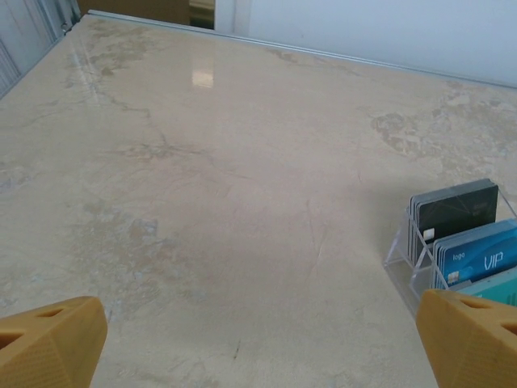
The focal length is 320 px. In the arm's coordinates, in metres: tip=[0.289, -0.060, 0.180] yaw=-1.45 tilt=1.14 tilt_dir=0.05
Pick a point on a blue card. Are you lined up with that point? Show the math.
Blue card: pixel (485, 255)
Going straight down, the gripper lands at: (224, 384)
Gap right in the image ≈ 0.201 m
Gap up in the image ≈ 0.087 m
Image right, in the arm's axes = (cos(yaw), sin(yaw)) = (cos(-1.45), sin(-1.45)) = (0.121, -0.993)
Image up, in the arm's axes = (-sin(yaw), cos(yaw)) = (0.993, 0.121)
Move = gap right · image right + gap up · image up = 0.201 · (0.121, -0.993) + 0.087 · (0.993, 0.121) = (0.111, -0.189) m
Goal = tip + move = (0.289, -0.060) + (0.111, -0.189) = (0.400, -0.249) m
Length of the move = √(0.111² + (-0.189)²) = 0.219 m
Lined up (within 0.02 m)? 0.219 ≥ 0.02, so no
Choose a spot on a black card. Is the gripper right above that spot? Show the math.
Black card: pixel (456, 206)
Going straight down, the gripper lands at: (224, 384)
Gap right in the image ≈ 0.178 m
Gap up in the image ≈ 0.120 m
Image right, in the arm's axes = (cos(yaw), sin(yaw)) = (cos(-1.45), sin(-1.45)) = (0.121, -0.993)
Image up, in the arm's axes = (-sin(yaw), cos(yaw)) = (0.993, 0.121)
Move = gap right · image right + gap up · image up = 0.178 · (0.121, -0.993) + 0.120 · (0.993, 0.121) = (0.141, -0.162) m
Goal = tip + move = (0.289, -0.060) + (0.141, -0.162) = (0.430, -0.222) m
Length of the move = √(0.141² + (-0.162)²) = 0.215 m
Lined up (within 0.02 m)? 0.215 ≥ 0.02, so no
